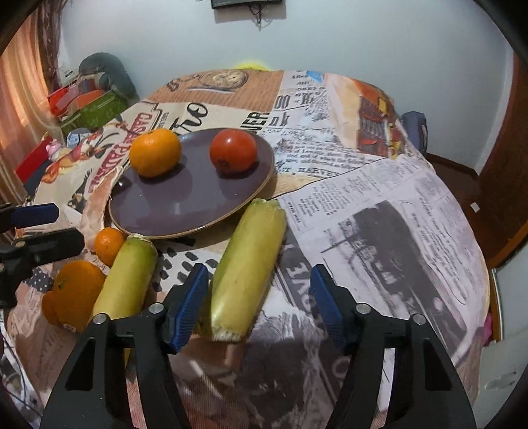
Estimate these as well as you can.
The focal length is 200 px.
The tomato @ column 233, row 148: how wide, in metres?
0.048
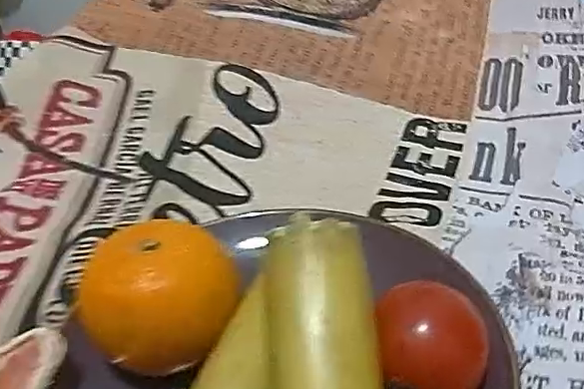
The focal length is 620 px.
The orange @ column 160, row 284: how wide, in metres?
0.062
